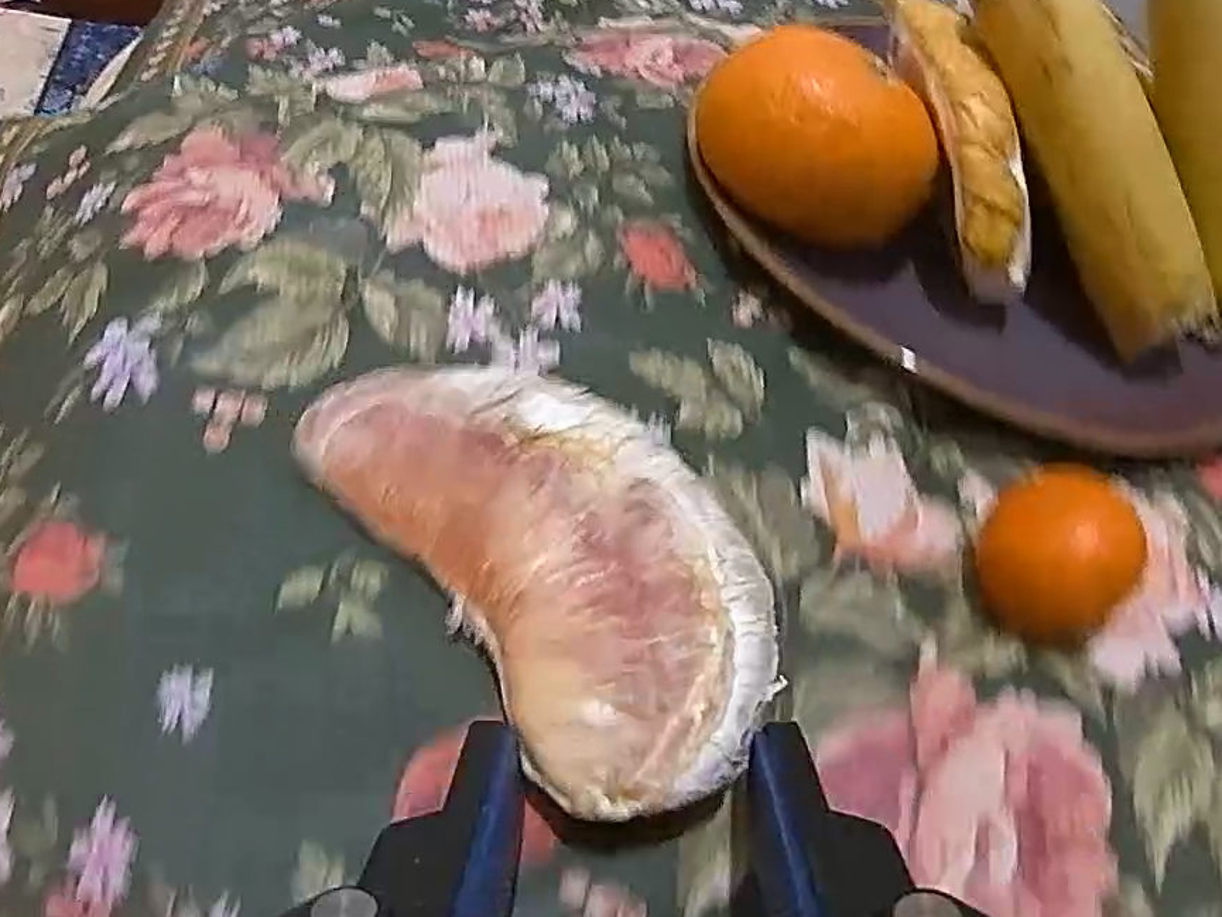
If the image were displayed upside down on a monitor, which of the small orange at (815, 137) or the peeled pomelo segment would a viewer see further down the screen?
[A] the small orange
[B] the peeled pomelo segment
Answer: A
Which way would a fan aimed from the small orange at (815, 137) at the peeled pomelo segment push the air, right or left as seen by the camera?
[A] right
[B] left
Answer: B
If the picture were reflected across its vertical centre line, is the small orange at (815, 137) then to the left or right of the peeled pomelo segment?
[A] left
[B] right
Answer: A
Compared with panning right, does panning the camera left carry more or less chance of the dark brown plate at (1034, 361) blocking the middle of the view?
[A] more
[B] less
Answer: B
